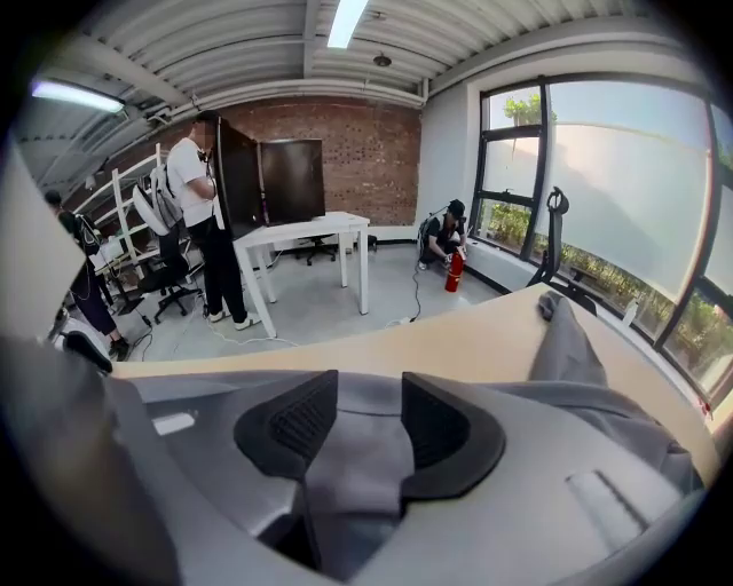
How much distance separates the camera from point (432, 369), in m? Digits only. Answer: 0.17
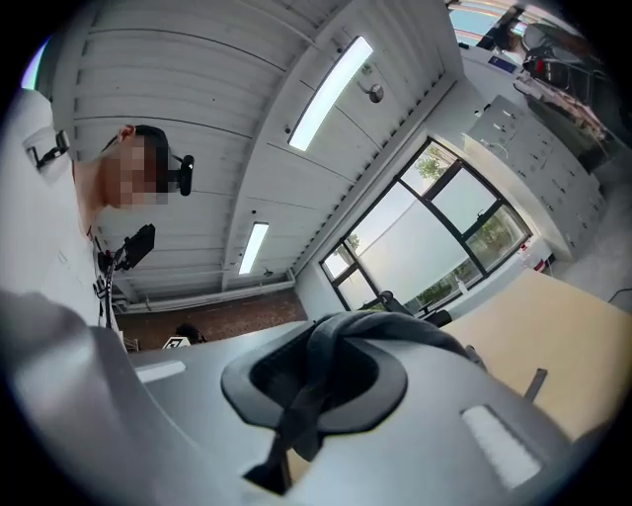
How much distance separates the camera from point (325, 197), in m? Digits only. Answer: 2.43
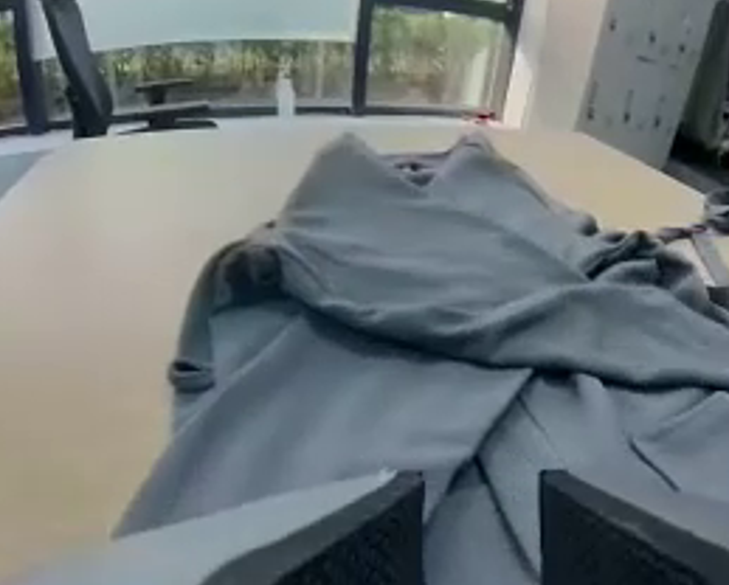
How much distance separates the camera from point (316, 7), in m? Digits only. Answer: 1.89
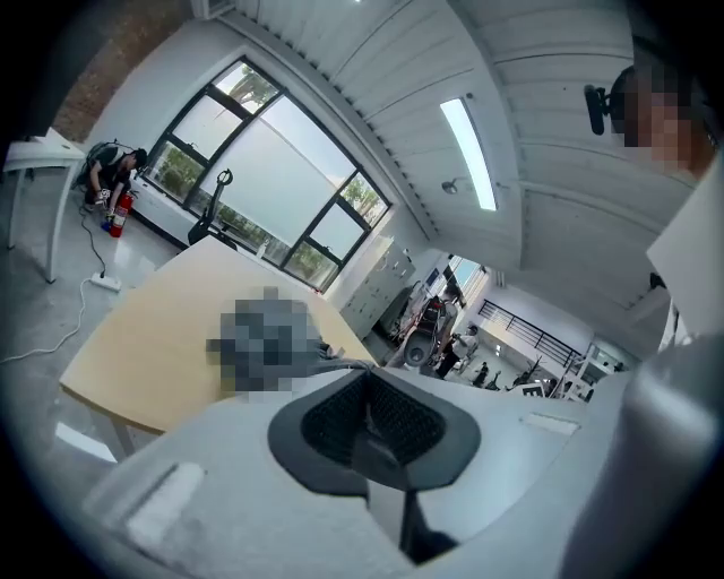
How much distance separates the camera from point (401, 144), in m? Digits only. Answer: 1.90
